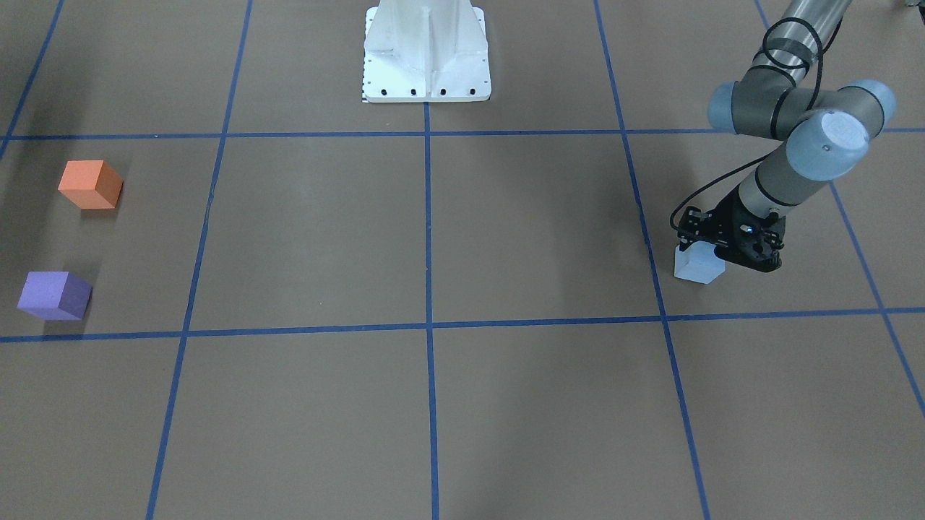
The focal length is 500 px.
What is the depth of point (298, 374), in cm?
79.0
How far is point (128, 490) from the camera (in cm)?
71.1
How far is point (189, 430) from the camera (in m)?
0.75
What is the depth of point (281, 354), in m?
0.81
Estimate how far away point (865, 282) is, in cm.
91.1
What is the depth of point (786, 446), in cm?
78.2
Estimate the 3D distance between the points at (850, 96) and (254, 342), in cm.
92.4
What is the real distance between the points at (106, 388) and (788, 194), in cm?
102.0
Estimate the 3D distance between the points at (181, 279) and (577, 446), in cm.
70.6
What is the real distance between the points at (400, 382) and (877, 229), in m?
0.95
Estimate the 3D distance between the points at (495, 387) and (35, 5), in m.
1.26
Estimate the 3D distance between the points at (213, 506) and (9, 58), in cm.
99.9
